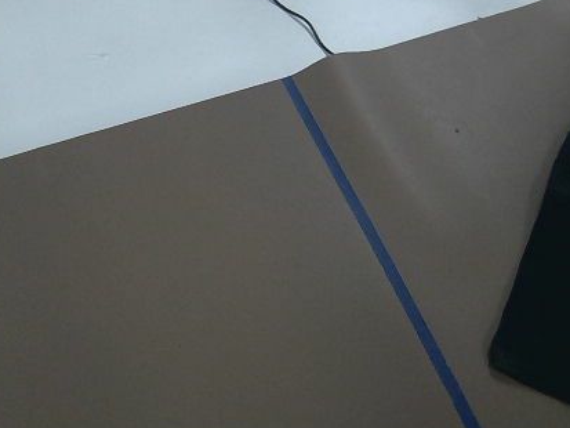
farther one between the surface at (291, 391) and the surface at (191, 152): The surface at (191, 152)
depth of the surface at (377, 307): 49.0 cm
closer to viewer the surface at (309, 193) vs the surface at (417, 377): The surface at (417, 377)
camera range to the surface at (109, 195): 53.6 cm
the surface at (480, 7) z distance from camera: 82.0 cm
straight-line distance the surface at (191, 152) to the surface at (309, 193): 11.1 cm
